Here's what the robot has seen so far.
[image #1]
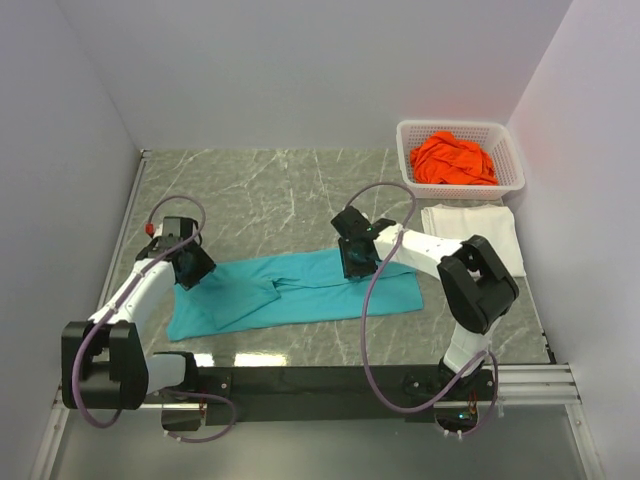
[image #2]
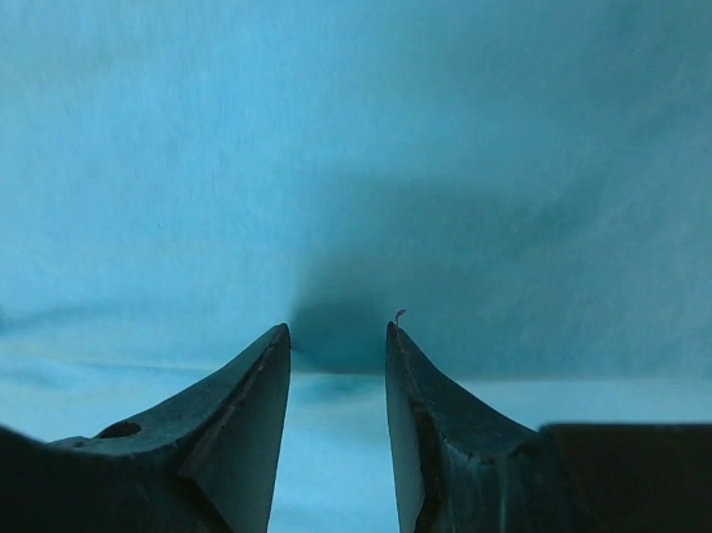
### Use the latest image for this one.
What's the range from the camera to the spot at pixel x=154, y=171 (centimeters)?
Approx. 13.9 cm

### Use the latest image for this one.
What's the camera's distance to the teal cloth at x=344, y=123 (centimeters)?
Approx. 13.1 cm

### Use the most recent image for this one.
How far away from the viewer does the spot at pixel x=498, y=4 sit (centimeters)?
Approx. 11.7 cm

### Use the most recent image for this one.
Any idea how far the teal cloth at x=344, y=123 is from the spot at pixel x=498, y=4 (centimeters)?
Approx. 4.5 cm

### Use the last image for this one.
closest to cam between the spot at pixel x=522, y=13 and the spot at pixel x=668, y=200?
The spot at pixel x=522, y=13

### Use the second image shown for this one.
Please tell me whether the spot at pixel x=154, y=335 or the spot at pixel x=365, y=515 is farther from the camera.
The spot at pixel x=365, y=515

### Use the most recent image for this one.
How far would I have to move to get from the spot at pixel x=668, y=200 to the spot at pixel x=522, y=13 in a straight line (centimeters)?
Approx. 6.6 cm

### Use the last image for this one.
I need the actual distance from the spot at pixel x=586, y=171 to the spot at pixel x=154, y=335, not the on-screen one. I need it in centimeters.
Approx. 14.0 cm

